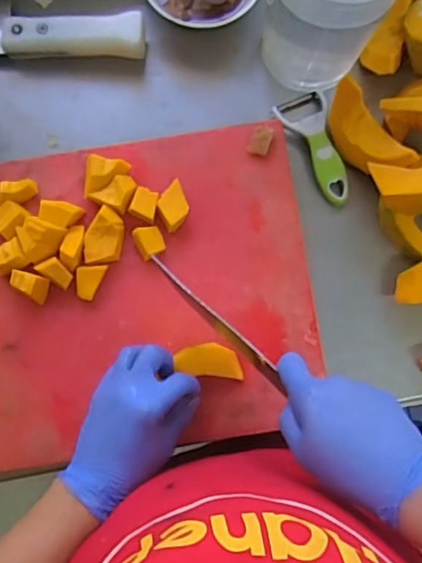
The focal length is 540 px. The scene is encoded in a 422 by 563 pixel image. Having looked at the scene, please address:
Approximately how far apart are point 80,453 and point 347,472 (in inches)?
9.51

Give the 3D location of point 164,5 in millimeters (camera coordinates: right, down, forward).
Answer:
(-54, -316, 630)

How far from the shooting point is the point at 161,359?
506mm

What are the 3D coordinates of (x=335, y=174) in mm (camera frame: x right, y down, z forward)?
(139, -120, 623)

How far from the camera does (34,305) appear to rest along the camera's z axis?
1.909 ft

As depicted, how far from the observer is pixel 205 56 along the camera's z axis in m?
0.648

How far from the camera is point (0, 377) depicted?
0.572 meters

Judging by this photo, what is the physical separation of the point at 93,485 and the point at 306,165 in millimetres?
416

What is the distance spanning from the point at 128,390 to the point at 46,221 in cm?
21.1

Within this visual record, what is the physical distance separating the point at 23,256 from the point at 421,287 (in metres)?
0.425

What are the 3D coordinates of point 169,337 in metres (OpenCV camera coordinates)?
(-0.046, 0.061, 0.583)

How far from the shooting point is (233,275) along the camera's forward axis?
59.8cm

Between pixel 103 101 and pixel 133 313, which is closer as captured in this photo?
pixel 133 313

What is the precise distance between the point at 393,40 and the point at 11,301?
523 millimetres

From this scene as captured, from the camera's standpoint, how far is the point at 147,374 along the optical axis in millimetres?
493

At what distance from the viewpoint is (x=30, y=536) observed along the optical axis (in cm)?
42.2

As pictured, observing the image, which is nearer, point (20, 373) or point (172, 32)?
point (20, 373)

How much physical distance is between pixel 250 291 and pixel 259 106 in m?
0.228

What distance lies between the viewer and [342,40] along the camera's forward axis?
1.850 ft

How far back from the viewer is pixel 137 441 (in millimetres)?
476

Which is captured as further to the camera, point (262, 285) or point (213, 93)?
point (213, 93)
